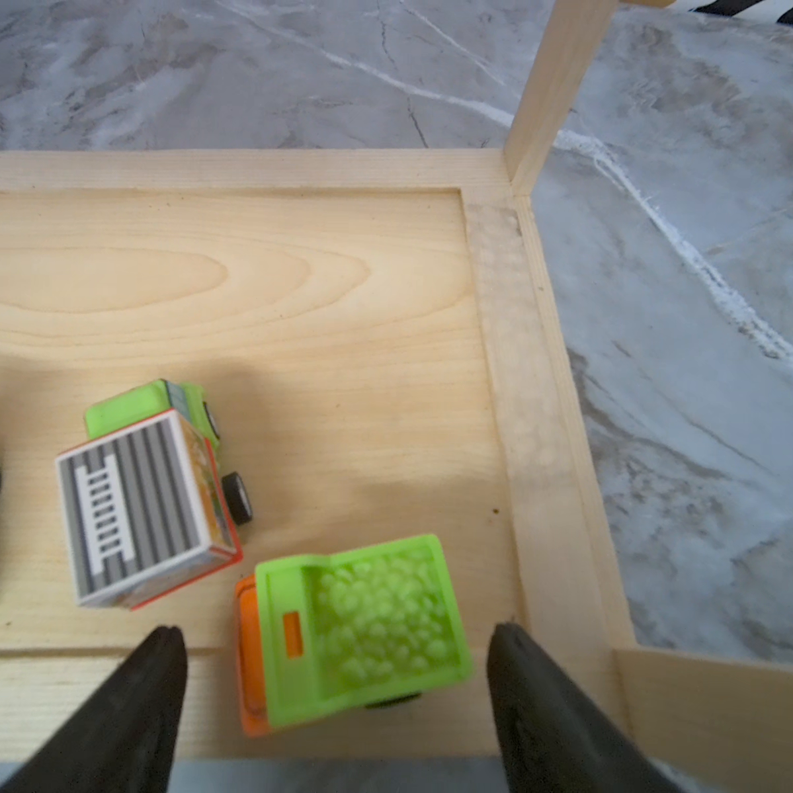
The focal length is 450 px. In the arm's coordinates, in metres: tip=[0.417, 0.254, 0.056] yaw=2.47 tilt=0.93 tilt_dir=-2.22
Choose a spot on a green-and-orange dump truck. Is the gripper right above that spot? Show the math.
Green-and-orange dump truck: pixel (352, 633)
Going straight down, the gripper lands at: (342, 647)
Gap right in the picture ≈ 0.002 m
Gap up in the picture ≈ 0.002 m
Picture right, in the arm's axes = (cos(yaw), sin(yaw)) = (cos(2.47), sin(2.47)) = (-0.783, 0.622)
Picture up, in the arm's axes = (-sin(yaw), cos(yaw)) = (-0.622, -0.783)
Move = gap right * picture right + gap up * picture up = 0.002 * (-0.783, 0.622) + 0.002 * (-0.622, -0.783) = (-0.003, 0.000) m
Target = tip + move = (0.417, 0.254) + (-0.003, 0.000) = (0.414, 0.254) m
Distance to move = sqrt((-0.003)^2 + 0.000^2) = 0.003 m
Lined up (within 0.02 m)? 0.003 < 0.02, so yes
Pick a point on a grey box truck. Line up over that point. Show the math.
Grey box truck: pixel (147, 500)
Going straight down, the gripper lands at: (342, 647)
Gap right in the picture ≈ -0.039 m
Gap up in the picture ≈ 0.025 m
Picture right, in the arm's axes = (cos(yaw), sin(yaw)) = (cos(2.47), sin(2.47)) = (-0.783, 0.622)
Picture up, in the arm's axes = (-sin(yaw), cos(yaw)) = (-0.622, -0.783)
Move = gap right * picture right + gap up * picture up = -0.039 * (-0.783, 0.622) + 0.025 * (-0.622, -0.783) = (0.015, -0.044) m
Target = tip + move = (0.417, 0.254) + (0.015, -0.044) = (0.432, 0.210) m
Distance to move = sqrt(0.015^2 + (-0.044)^2) = 0.046 m
Lined up to begin with (within 0.02 m)? 0.046 >= 0.02, so no
